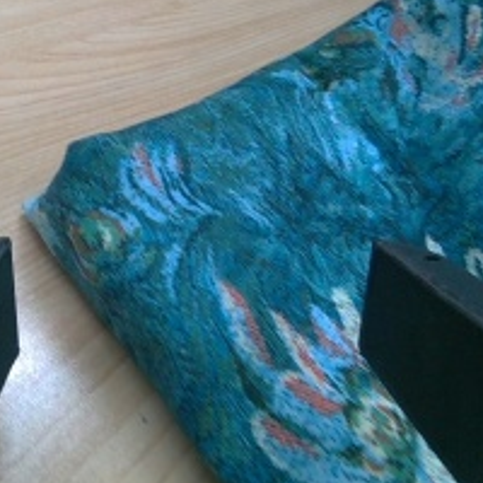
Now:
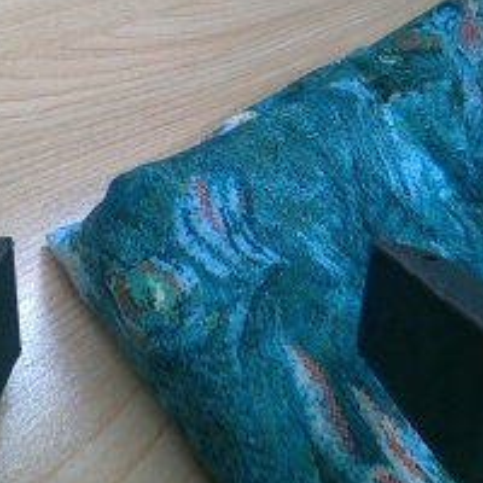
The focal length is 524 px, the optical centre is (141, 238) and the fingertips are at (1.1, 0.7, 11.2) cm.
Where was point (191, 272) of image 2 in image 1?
[134, 218]
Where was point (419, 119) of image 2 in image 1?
[355, 104]
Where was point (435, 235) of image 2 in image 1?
[365, 200]
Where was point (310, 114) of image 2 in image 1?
[248, 97]
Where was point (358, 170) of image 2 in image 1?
[293, 144]
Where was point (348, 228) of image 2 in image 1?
[281, 190]
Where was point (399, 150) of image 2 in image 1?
[336, 130]
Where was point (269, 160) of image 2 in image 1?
[206, 132]
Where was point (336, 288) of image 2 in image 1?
[266, 238]
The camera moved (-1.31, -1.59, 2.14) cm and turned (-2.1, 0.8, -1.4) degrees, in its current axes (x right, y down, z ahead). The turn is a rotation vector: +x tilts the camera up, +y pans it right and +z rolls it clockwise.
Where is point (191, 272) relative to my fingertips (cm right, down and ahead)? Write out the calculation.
In image 1: (134, 218)
Lens distortion: small
With the camera's turn undone = (134, 218) rotated by (2.1, -0.8, 1.4) degrees = (127, 198)
Parallax in y = 198 - 272 = -74 px
Pixels from centre = 198 - 238 = -40 px
Depth = (focal length * move down - pixels from centre * move ahead) / parallax = (524 * (-1.59) - (-40) * 2.14) / (-74) = (-833.16 - (-85.6)) / (-74) = -747.56 / (-74) = 10.1 cm
Right of the camera = (x - centre x) * depth / focal length = (191 - 141) * 10.1 / 524 = 1.0 cm
Down from the camera = (y - centre y) * depth / focal length = (272 - 238) * 10.1 / 524 = 0.7 cm
From the fingertips = (right, down, depth) - fingertips = (1.0, 0.7, 10.1) - (1.1, 0.7, 11.2) = (-0.1, 0.0, -1.1) cm
Between the fingers? yes
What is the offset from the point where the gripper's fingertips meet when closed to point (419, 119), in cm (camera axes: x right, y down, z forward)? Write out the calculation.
In image 1: (355, 104)
Lens distortion: small
With the camera's turn undone = (355, 104) rotated by (2.1, -0.8, 1.4) degrees = (352, 89)
Parallax in x = 352 - 419 = -67 px
Pixels from centre = 352 - 141 = 211 px
Depth = (focal length * move right - pixels from centre * move ahead) / parallax = (524 * (-1.31) - 211 * 2.14) / (-67) = (-686.44 - 451.54) / (-67) = -1137.98 / (-67) = 17.0 cm
Right of the camera = (x - centre x) * depth / focal length = (419 - 141) * 17.0 / 524 = 9.0 cm
Down from the camera = (y - centre y) * depth / focal length = (119 - 238) * 17.0 / 524 = -3.9 cm
From the fingertips = (right, down, depth) - fingertips = (9.0, -3.9, 17.0) - (1.1, 0.7, 11.2) = (7.9, -4.6, 5.8) cm
Between the fingers? no
